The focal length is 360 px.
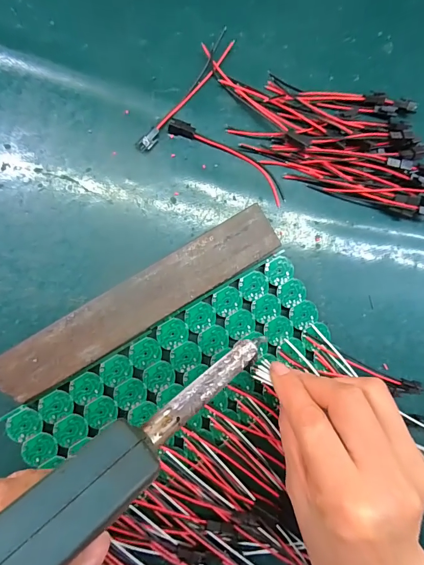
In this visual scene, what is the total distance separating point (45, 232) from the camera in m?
0.24

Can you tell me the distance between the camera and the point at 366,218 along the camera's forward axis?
0.28m

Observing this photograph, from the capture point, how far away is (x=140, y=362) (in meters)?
0.24

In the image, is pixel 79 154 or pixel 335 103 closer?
pixel 79 154

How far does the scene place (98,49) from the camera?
0.25 m

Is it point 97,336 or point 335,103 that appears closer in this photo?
point 97,336

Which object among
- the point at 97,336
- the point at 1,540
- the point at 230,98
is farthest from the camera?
the point at 230,98

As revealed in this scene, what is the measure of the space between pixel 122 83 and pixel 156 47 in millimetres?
36

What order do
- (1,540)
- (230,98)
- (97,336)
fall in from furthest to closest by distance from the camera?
(230,98) → (97,336) → (1,540)

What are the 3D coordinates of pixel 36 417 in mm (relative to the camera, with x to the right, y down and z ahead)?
(-114, 87, 231)

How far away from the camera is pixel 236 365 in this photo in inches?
7.58

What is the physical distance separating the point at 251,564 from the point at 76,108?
0.33m

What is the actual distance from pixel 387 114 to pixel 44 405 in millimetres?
325

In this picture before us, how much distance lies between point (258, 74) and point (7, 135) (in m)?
0.18

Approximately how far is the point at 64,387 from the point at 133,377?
0.147 feet

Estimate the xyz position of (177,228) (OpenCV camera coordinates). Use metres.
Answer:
(-0.025, -0.038, 0.255)

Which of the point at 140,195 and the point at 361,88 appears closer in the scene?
the point at 140,195

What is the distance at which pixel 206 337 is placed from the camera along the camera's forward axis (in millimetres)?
248

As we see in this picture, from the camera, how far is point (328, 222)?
0.27 metres

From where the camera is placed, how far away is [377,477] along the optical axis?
17.1 centimetres

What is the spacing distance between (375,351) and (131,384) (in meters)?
0.18

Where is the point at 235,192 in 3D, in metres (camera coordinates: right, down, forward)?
(0.017, -0.065, 0.260)

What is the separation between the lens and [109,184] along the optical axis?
0.25m
